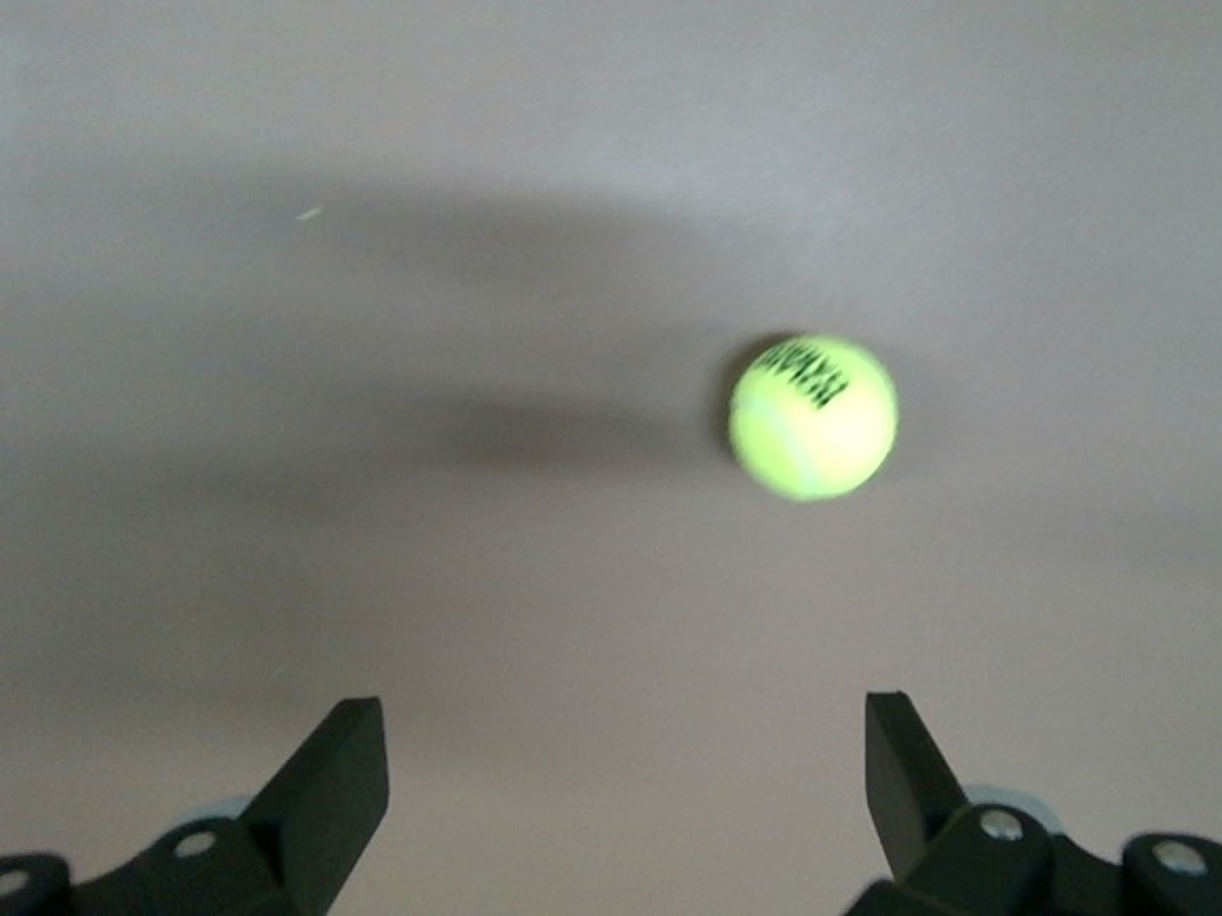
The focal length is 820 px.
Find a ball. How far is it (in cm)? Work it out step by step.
Pixel: (813, 418)
Edges: (729, 417), (898, 417)
Apparent size = 898 - 729 = 169 px
Physical size: about 6.8 cm
Depth = focal length * physical size / apparent size = 820 * 6.8 / 169 = 33.0 cm
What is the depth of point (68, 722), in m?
0.394
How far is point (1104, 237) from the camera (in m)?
0.368
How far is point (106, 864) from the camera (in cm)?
41.3
